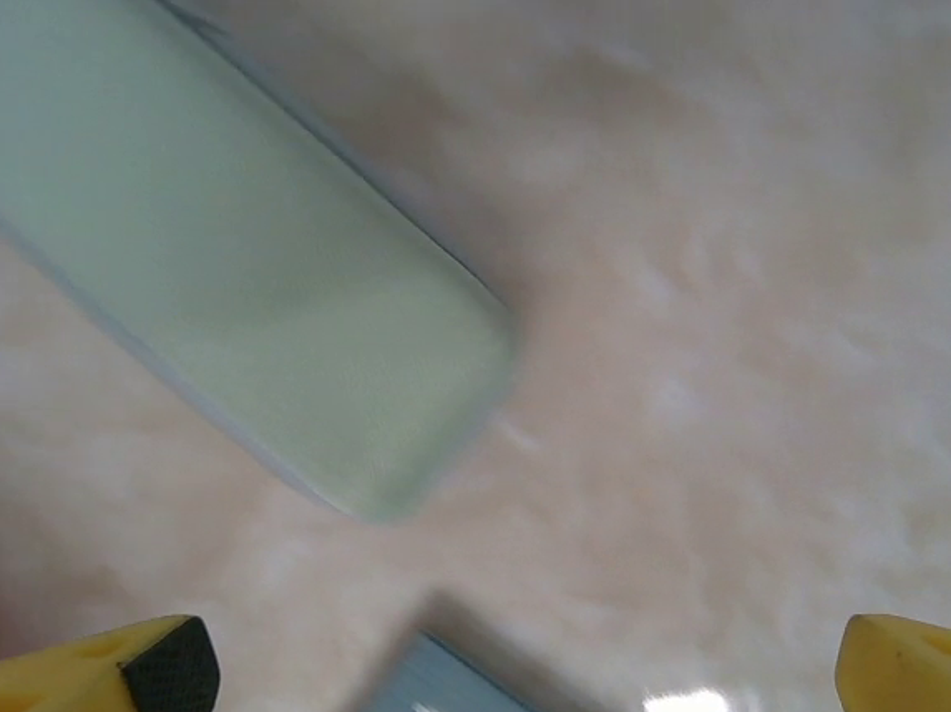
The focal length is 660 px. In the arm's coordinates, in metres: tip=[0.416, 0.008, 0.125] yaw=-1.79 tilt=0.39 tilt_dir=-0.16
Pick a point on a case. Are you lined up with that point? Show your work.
Case: at (243, 246)
Where the gripper would land: (532, 491)
Gap right in the image ≈ -0.071 m
Gap up in the image ≈ 0.070 m
Image right, in the arm's axes = (cos(yaw), sin(yaw)) = (cos(-1.79), sin(-1.79)) = (-0.217, -0.976)
Image up, in the arm's axes = (-sin(yaw), cos(yaw)) = (0.976, -0.217)
Move = gap right × image right + gap up × image up = -0.071 × (-0.217, -0.976) + 0.070 × (0.976, -0.217) = (0.084, 0.054) m
Goal = tip + move = (0.416, 0.008) + (0.084, 0.054) = (0.500, 0.062) m
Length of the move = √(0.084² + 0.054²) = 0.100 m
Lined up (within 0.02 m)? 0.100 ≥ 0.02, so no
